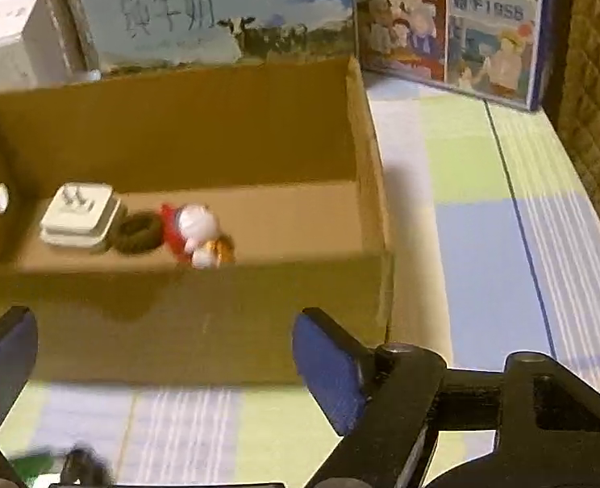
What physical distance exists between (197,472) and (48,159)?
32.5cm

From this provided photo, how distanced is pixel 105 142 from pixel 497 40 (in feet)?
1.33

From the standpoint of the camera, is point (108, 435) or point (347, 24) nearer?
point (108, 435)

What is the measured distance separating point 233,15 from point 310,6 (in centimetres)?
7.8

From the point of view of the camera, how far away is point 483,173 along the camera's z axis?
0.56m

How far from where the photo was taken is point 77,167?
1.750 feet

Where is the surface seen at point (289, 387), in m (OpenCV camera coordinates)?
(-0.005, 0.100, 0.415)

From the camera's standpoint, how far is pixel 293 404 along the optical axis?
1.328 ft

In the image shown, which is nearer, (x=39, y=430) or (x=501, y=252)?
(x=39, y=430)

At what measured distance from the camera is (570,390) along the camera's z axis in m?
0.08

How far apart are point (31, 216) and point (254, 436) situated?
31.6 cm

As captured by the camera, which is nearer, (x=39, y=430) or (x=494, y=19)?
(x=39, y=430)

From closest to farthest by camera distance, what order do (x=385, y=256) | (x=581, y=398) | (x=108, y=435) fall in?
(x=581, y=398), (x=385, y=256), (x=108, y=435)

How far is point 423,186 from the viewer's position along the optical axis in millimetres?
549

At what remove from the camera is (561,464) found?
6.6 centimetres

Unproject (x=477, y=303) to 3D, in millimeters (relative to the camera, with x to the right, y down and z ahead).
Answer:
(139, 48, 453)

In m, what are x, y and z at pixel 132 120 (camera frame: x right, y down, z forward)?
(-0.143, -0.106, 0.500)

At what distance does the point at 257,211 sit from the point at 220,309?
0.21 meters

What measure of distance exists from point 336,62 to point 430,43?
0.21m

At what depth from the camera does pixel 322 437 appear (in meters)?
0.39

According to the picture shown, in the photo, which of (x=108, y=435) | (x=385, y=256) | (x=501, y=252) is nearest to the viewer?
(x=385, y=256)

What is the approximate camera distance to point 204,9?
1.852ft

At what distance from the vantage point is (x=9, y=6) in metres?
0.61
